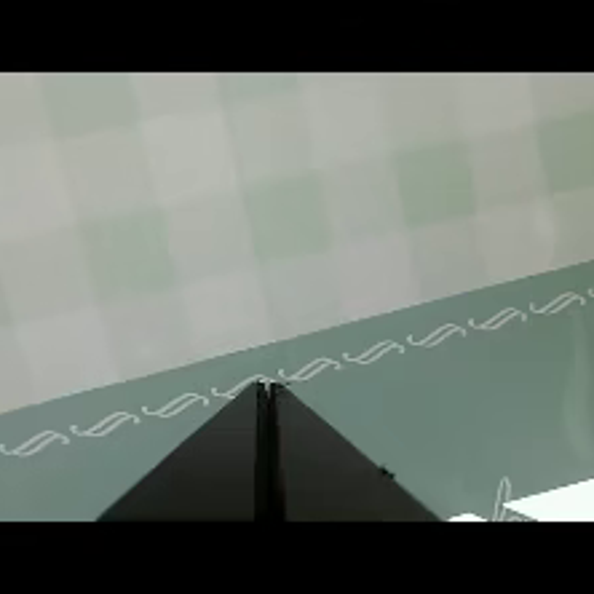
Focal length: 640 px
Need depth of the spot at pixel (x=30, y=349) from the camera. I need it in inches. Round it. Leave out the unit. 12
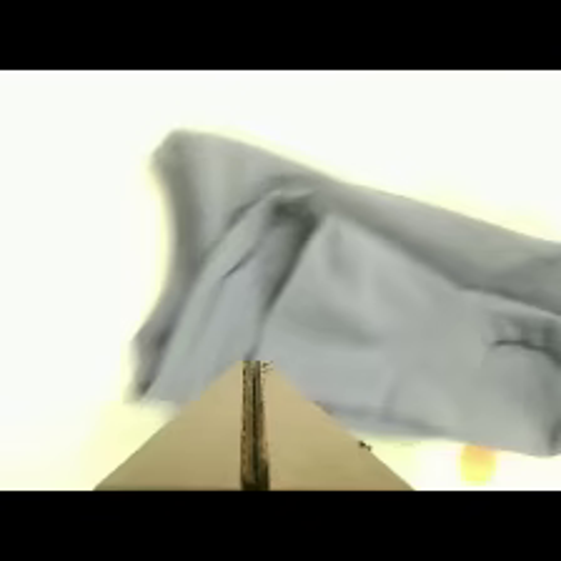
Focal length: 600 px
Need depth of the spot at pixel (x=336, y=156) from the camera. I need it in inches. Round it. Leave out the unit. 17
